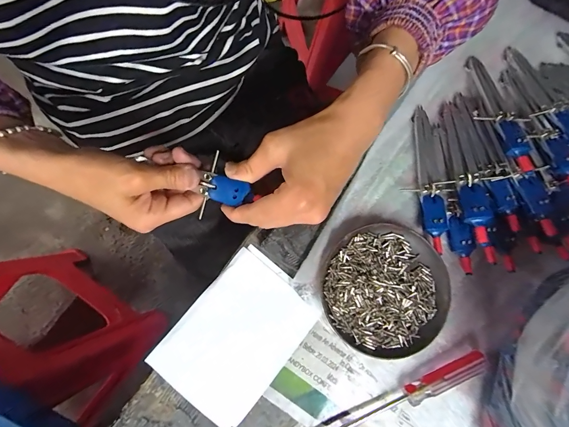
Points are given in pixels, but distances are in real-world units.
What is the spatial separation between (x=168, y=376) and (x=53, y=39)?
292mm

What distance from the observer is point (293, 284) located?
11.50 inches

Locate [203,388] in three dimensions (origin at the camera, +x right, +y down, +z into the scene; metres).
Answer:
(-0.072, 0.155, 0.272)

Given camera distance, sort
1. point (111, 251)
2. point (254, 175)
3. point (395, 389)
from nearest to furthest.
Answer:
point (254, 175) < point (395, 389) < point (111, 251)

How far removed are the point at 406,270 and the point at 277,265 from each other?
12.3cm

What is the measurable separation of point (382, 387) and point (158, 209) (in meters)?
0.26

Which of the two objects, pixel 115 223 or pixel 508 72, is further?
pixel 115 223

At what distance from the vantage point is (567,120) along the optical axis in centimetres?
31.2

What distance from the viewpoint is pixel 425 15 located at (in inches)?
9.40

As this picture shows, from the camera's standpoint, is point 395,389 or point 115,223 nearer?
point 395,389

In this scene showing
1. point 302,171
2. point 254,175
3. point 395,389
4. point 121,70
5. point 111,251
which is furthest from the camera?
point 111,251

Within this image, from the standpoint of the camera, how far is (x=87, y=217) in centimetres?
87.8

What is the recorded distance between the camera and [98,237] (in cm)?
87.6

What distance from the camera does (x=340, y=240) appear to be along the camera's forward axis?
0.951 ft

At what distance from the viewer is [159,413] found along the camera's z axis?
263 millimetres

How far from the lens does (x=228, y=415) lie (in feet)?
0.88

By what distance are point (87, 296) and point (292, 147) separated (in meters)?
0.69

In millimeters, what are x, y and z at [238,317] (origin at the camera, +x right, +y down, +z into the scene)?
(-43, 98, 291)

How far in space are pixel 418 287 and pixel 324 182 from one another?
0.496 feet

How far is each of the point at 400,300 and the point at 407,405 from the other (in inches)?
3.76

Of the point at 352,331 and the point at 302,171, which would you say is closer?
the point at 302,171

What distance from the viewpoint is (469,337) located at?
0.30 metres

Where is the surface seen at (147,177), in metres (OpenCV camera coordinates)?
(-0.106, -0.028, 0.239)
